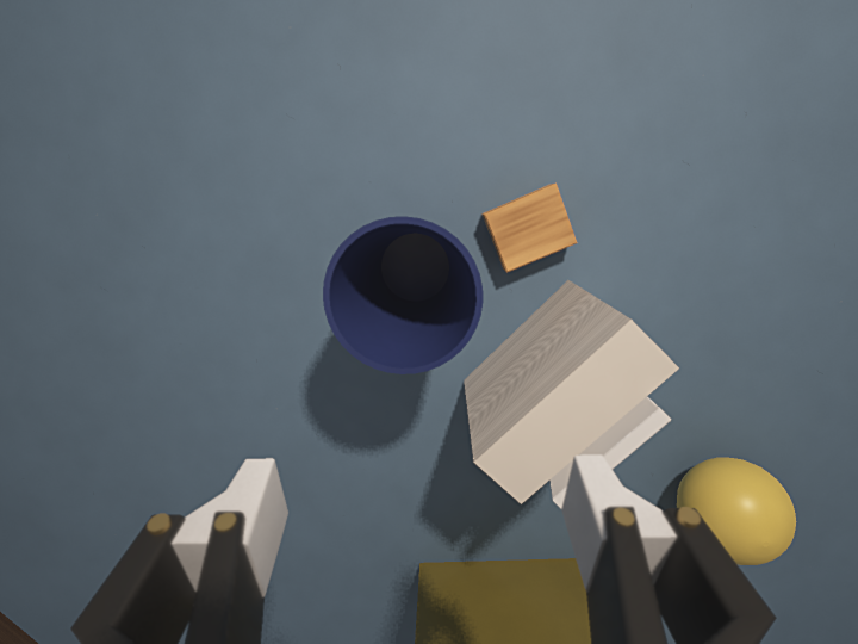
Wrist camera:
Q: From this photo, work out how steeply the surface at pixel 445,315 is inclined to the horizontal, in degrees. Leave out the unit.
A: 84
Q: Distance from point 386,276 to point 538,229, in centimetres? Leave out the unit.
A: 10
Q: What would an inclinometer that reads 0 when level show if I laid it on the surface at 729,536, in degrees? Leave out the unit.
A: 35
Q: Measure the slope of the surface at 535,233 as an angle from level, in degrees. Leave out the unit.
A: 0
